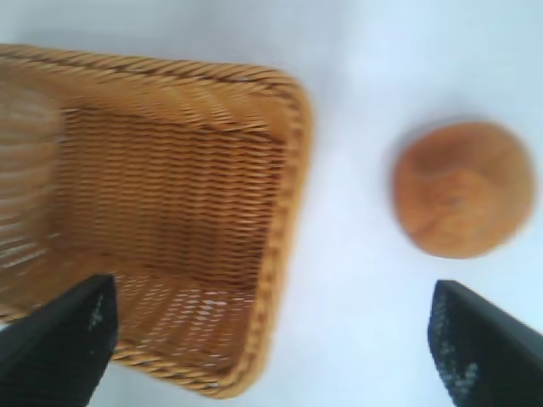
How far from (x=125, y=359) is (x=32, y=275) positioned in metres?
0.142

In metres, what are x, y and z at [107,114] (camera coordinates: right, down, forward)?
(-0.143, -0.068, 0.374)

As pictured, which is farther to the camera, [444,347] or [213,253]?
[213,253]

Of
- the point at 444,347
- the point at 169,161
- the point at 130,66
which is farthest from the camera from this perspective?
the point at 169,161

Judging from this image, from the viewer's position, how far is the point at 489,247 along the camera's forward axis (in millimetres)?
253

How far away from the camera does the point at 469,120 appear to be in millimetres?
291

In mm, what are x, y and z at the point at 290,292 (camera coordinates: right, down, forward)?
(12, 76, 332)

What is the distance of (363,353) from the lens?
318 millimetres

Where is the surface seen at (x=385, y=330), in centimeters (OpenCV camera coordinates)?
(8.0, 9.8, 31.2)

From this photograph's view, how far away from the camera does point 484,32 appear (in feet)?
0.943

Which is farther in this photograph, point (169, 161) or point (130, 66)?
point (169, 161)

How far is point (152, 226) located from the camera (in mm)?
363

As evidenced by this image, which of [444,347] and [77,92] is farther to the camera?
[77,92]

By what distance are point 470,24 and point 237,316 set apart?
0.253 m

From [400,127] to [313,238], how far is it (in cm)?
10.2

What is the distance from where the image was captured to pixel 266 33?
1.089ft

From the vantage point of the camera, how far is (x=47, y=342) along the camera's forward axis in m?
0.087

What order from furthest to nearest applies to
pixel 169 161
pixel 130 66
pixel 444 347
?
pixel 169 161 → pixel 130 66 → pixel 444 347

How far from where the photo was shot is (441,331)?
0.377 feet

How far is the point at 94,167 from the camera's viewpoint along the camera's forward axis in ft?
1.243

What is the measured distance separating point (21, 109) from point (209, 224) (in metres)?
0.183

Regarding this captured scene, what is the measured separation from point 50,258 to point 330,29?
0.300 meters

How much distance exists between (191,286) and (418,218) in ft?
0.603
